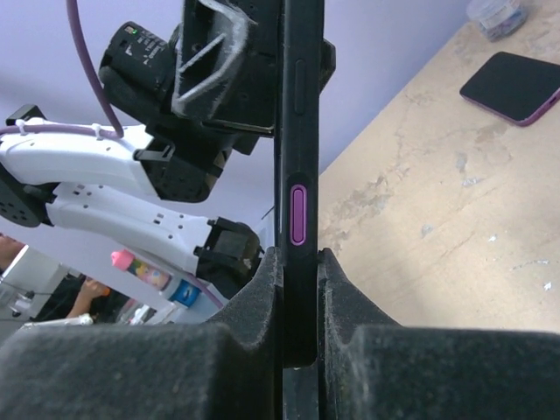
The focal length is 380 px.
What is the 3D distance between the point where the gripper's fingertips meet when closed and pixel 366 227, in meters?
0.378

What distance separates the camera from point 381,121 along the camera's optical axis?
659mm

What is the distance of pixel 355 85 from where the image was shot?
0.689 meters

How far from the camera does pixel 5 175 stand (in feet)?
1.420

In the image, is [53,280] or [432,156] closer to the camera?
[432,156]

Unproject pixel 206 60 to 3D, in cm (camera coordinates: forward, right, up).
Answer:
(20.4, -3.8, 7.9)

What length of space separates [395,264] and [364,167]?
0.232m

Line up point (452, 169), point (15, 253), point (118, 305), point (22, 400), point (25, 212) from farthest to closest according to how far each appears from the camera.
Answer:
point (118, 305) → point (15, 253) → point (25, 212) → point (452, 169) → point (22, 400)

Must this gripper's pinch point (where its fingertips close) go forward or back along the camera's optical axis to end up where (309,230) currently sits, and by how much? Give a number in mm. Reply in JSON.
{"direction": "back", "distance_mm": 43}

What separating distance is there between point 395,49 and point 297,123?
646mm

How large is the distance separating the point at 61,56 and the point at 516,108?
0.696 metres

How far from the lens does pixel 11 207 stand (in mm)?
469

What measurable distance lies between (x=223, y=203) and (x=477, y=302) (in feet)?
1.950

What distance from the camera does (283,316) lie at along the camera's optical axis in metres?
0.081

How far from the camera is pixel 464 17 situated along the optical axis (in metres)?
0.633

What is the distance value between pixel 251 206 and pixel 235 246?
0.331 metres

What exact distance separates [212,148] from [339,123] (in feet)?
1.378

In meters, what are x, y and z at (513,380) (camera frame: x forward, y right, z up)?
(0.030, 0.019, -0.014)

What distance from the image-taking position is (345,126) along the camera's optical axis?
72.4 centimetres

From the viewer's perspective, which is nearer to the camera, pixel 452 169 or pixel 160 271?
pixel 452 169

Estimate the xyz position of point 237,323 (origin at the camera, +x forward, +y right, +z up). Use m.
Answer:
(0.078, -0.009, -0.023)

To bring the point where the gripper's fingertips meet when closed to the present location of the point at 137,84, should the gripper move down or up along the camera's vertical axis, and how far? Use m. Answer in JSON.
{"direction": "up", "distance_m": 0.116}

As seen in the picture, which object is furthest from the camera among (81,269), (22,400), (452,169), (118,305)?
(118,305)

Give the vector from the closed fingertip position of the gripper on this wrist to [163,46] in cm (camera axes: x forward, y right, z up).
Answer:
(15.5, -10.0, 14.5)

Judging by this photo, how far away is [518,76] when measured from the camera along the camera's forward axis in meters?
0.414

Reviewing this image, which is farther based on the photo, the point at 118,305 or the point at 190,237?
the point at 118,305

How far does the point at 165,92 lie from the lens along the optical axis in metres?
0.305
